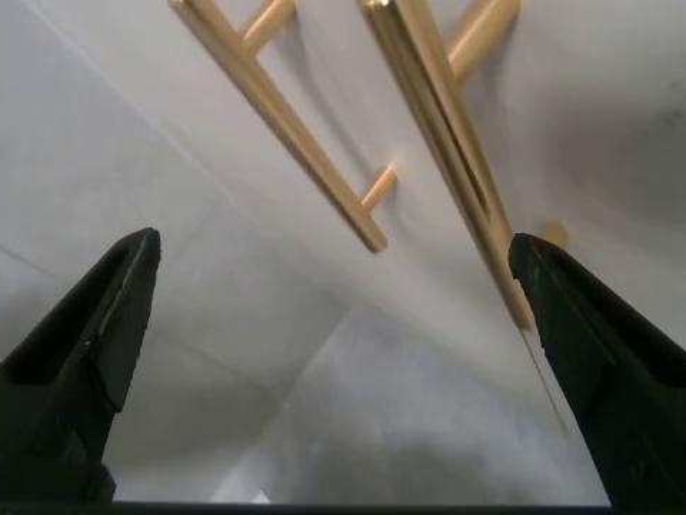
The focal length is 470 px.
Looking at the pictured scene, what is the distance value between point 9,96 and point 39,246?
0.523 ft

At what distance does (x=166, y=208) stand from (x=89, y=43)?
210 mm

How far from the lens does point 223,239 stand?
645mm

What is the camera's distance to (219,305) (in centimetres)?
67.8

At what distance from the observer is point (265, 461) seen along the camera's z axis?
0.808 meters

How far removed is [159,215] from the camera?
565 mm

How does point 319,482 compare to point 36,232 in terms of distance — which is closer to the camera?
point 36,232

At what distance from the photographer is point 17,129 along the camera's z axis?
0.431 m

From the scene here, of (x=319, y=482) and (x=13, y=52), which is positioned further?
(x=319, y=482)

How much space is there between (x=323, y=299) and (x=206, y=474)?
36.5cm

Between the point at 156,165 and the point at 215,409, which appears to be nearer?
the point at 156,165

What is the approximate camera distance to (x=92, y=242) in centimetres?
51.8

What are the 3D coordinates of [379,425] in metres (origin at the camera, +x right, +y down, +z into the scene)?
(0.054, 0.268, 0.743)

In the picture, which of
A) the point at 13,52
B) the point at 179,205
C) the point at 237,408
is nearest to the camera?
the point at 13,52

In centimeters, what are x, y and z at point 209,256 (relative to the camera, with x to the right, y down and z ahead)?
(-19.3, -0.1, 63.9)

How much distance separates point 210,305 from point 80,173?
0.263 meters

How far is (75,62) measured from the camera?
446mm

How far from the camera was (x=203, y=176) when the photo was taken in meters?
0.588

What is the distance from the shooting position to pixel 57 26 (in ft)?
1.362

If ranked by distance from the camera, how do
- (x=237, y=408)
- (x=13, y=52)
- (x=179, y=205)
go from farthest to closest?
(x=237, y=408), (x=179, y=205), (x=13, y=52)

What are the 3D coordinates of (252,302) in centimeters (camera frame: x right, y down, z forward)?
(-14.7, 7.1, 71.9)

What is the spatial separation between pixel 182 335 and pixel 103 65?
0.372 m

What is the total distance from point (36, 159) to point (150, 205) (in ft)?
0.444
